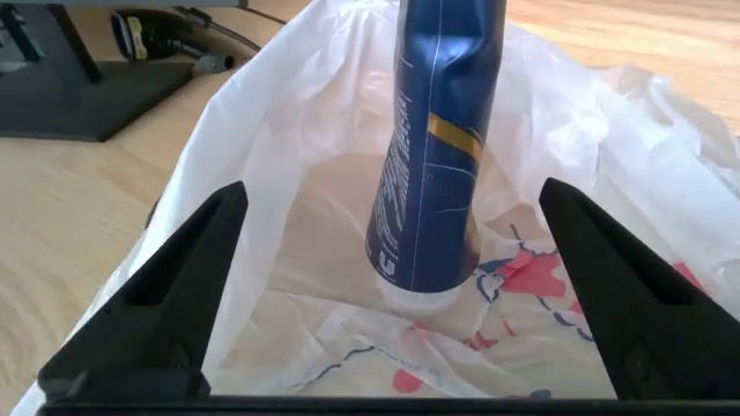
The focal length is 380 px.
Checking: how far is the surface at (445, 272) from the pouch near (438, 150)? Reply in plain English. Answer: Around 0.061 m.
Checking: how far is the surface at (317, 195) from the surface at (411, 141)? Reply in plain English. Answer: Around 0.117 m.
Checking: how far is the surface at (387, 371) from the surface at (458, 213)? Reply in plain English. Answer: Around 0.085 m.
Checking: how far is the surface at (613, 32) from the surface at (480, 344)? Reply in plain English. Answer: Around 0.285 m.
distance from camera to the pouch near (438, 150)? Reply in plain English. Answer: Looks like 0.121 m.
